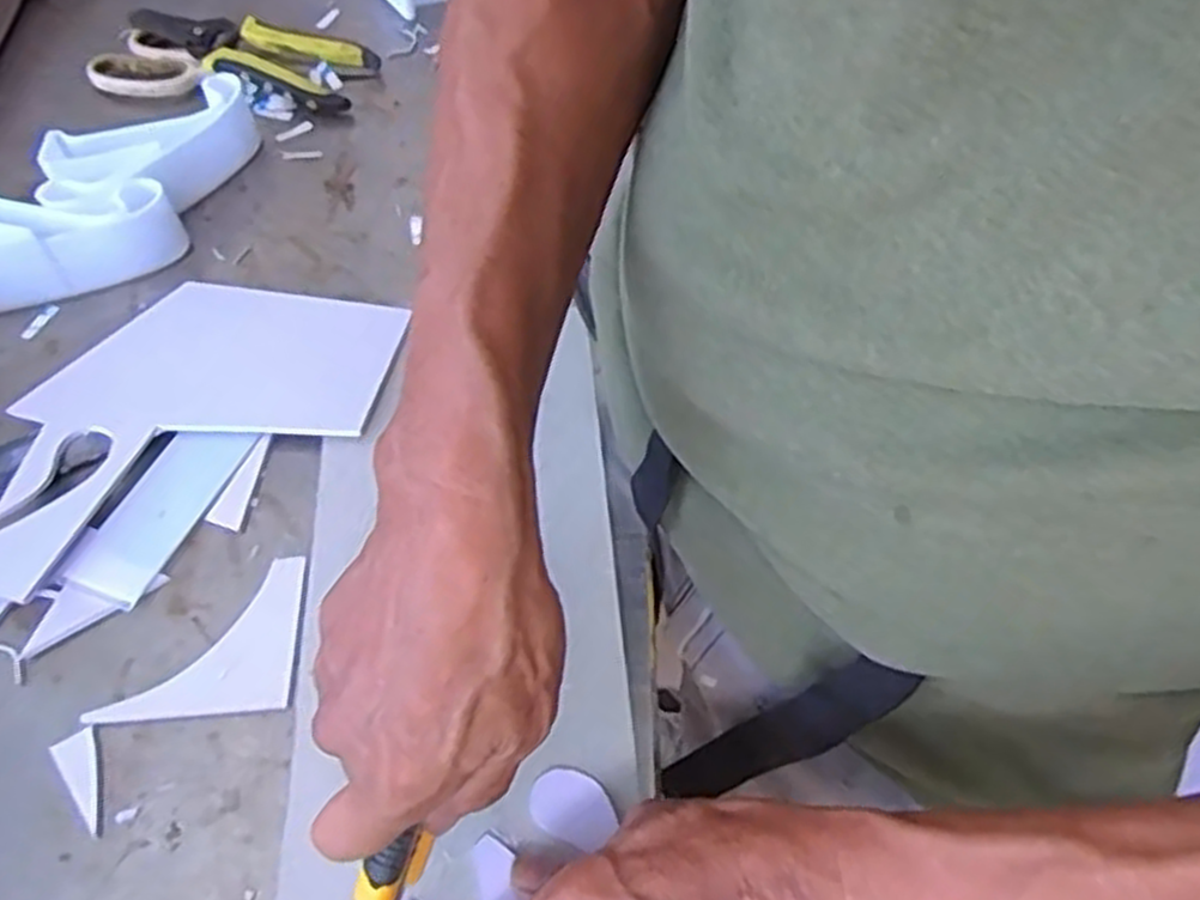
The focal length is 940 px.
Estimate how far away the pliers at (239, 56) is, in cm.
64.5
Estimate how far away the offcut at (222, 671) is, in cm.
41.1
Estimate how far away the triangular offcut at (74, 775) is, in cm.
37.9
